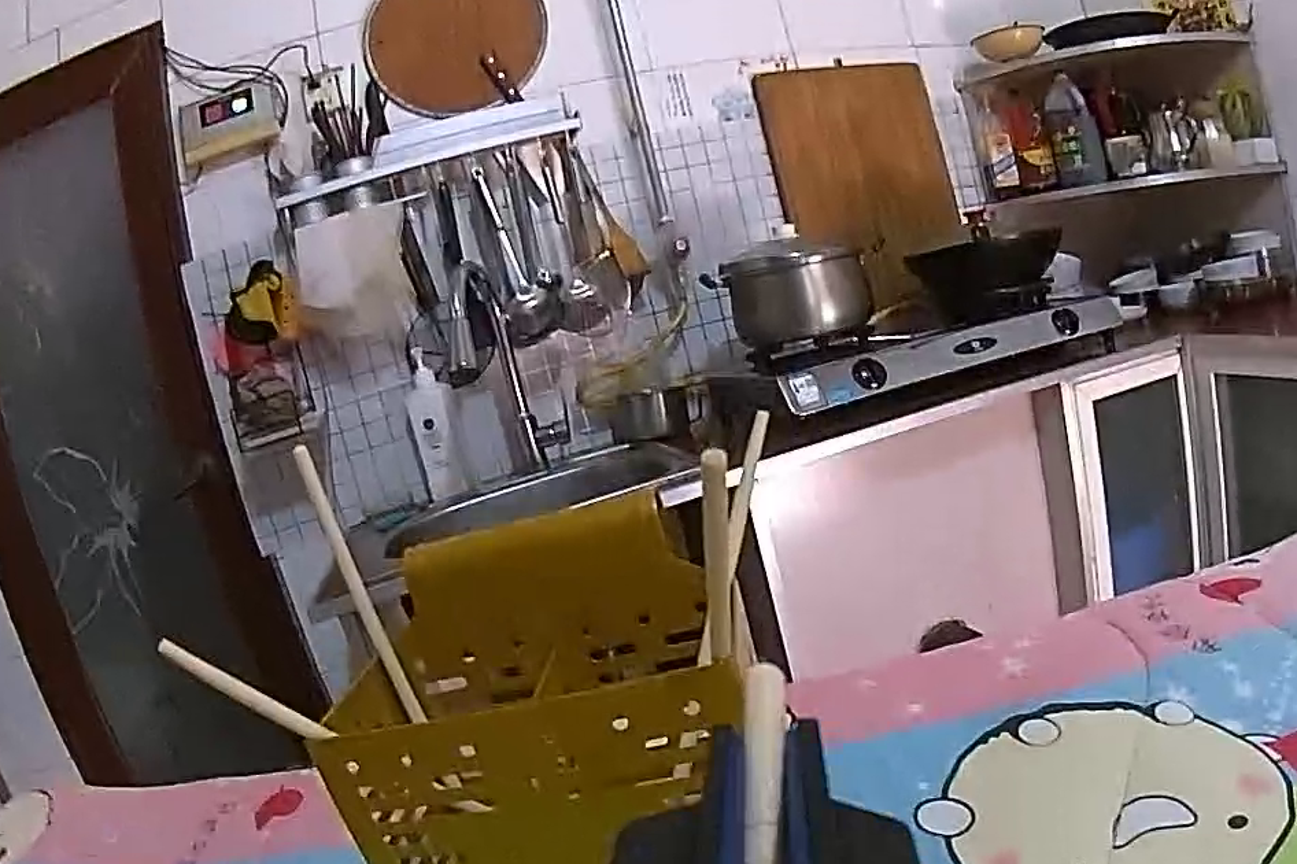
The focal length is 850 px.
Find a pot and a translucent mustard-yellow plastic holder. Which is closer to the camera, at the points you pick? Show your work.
Pot: at (797, 290), depth ≈ 134.1 cm
Translucent mustard-yellow plastic holder: at (553, 637), depth ≈ 32.0 cm
Compare the depths: 32.0 < 134.1
Answer: translucent mustard-yellow plastic holder
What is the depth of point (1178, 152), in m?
1.586
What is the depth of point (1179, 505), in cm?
150.8
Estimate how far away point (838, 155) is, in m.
1.718
